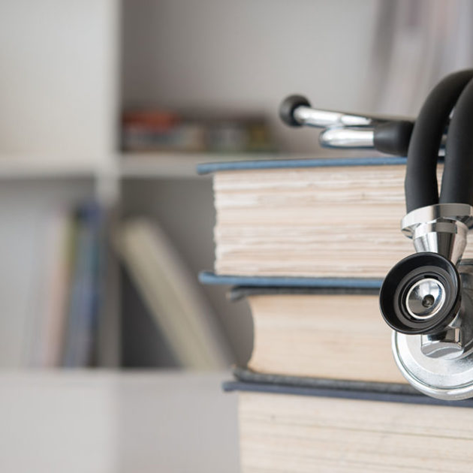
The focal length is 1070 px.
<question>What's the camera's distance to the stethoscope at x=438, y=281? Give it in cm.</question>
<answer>Depth: 32.1 centimetres.</answer>
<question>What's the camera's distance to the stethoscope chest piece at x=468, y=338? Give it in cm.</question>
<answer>Depth: 33.6 centimetres.</answer>
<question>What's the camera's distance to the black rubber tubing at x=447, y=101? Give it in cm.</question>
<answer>Depth: 36.8 centimetres.</answer>
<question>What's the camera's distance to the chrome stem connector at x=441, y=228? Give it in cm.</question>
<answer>Depth: 33.3 centimetres.</answer>
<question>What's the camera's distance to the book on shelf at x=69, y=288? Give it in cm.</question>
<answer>Depth: 141.3 centimetres.</answer>
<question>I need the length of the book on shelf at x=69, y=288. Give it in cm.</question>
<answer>I make the book on shelf at x=69, y=288 about 21.6 centimetres.</answer>
